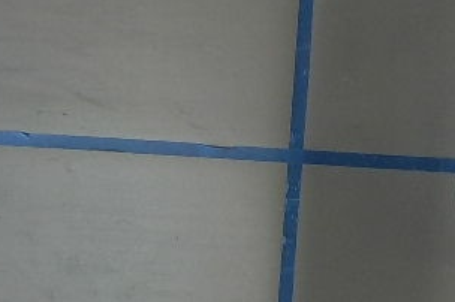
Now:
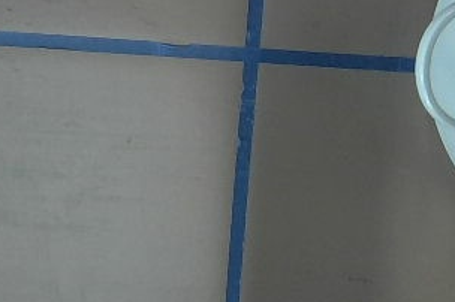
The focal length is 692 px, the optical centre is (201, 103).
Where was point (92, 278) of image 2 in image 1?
out of view
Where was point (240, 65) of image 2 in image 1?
[284, 165]
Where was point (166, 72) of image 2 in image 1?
[213, 173]
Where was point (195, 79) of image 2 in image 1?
[241, 180]
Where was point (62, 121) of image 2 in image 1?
[113, 219]
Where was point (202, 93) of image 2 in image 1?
[248, 192]
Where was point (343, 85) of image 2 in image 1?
[386, 185]
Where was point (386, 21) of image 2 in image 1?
[428, 124]
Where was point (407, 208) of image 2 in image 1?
out of view
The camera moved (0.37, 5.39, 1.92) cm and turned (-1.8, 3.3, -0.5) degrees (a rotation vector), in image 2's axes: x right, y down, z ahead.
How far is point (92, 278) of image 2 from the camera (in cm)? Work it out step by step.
In image 1: out of view, so can't triangulate
Depth ≈ 48.5 cm
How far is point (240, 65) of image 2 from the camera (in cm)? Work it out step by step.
In image 1: (284, 165)
Lens distortion: small
Without the rotation = (284, 165) rotated by (1.8, -3.3, 0.5) degrees = (243, 143)
Shift in y = 143 - 65 = 78 px
Pixels from centre = 143 - 103 = 40 px
Depth = (focal length * move down - pixels from centre * move ahead) / shift = (692 * 5.39 - 40 * 1.92) / 78 = (3729.88 - 76.8) / 78 = 3653.08 / 78 = 46.8 cm
